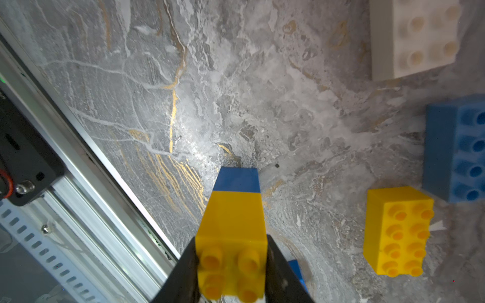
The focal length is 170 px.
Getting the TCP in line with the blue brick at (236,179) takes 0.001 meters right and 0.012 meters up.
Along where the gripper points, the separation between its tips and the blue brick at (236,179) is 0.042 meters.
The distance from the camera to the small yellow plastic brick at (399,215) is 0.126 meters.
